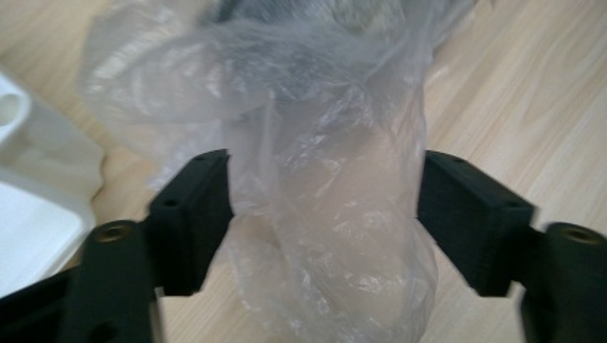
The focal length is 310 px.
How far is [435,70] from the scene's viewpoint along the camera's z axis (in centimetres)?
20.4

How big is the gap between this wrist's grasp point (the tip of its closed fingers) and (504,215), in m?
0.06

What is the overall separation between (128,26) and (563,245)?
0.29 m

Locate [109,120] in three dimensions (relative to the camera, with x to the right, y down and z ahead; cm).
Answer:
(-13.5, -3.6, 21.5)

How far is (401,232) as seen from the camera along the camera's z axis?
0.574 feet

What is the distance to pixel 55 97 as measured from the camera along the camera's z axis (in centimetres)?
22.7

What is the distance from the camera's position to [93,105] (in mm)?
220

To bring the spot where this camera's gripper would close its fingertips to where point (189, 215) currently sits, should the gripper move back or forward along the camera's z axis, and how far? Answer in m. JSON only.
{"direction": "back", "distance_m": 0.040}

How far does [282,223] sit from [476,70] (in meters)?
0.16

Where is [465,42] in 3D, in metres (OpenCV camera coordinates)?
(0.109, -0.088, 0.208)

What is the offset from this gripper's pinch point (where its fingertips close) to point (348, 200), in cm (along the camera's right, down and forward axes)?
(1.7, 1.5, 7.2)

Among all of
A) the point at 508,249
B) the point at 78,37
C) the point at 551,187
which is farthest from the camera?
the point at 78,37

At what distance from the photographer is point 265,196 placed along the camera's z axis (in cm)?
18.7

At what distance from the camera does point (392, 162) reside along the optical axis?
0.19m

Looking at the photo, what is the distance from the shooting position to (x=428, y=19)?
206 millimetres

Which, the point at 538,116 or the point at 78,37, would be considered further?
the point at 78,37

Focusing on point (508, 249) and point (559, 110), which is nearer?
point (508, 249)

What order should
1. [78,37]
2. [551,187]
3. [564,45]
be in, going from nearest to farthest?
[551,187] < [564,45] < [78,37]

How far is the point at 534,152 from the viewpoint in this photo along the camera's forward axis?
0.597 feet

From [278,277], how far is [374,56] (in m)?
0.15

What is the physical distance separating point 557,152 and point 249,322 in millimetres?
202

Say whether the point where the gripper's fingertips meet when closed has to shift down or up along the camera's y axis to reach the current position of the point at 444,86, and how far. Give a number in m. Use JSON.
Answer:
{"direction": "up", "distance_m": 0.057}

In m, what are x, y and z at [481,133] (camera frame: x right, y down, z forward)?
(0.109, -0.023, 0.189)

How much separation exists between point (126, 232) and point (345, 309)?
5.04 inches

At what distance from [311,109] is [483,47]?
4.81 inches

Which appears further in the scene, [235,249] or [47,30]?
[47,30]

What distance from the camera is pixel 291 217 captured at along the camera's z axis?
0.18m
